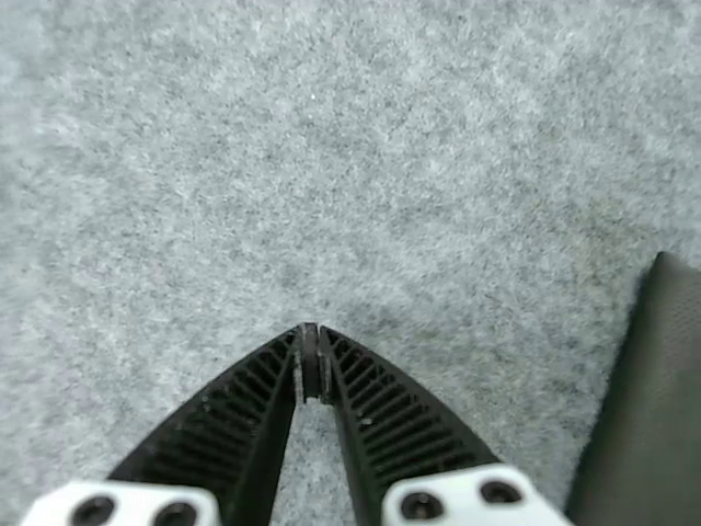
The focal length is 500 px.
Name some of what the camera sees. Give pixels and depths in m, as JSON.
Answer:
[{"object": "counter", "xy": [328, 164], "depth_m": 0.145}]

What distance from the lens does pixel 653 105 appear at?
0.151 meters

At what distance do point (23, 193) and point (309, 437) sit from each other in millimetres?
106

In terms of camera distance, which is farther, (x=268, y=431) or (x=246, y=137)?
(x=246, y=137)

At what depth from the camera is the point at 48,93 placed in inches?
5.54

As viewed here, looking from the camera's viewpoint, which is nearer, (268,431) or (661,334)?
(268,431)

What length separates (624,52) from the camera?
0.151m

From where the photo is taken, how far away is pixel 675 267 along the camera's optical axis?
0.145m

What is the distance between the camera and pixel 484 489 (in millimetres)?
74

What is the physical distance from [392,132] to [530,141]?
0.136 feet

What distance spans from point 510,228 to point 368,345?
0.055 meters

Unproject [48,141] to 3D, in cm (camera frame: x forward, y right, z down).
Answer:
(14.0, -8.1, -3.2)

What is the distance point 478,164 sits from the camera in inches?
5.81

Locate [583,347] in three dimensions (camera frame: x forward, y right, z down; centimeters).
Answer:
(14.8, 7.2, 2.7)

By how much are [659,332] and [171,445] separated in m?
0.133

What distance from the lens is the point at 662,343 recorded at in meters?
0.142

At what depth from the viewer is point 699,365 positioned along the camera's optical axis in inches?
5.56
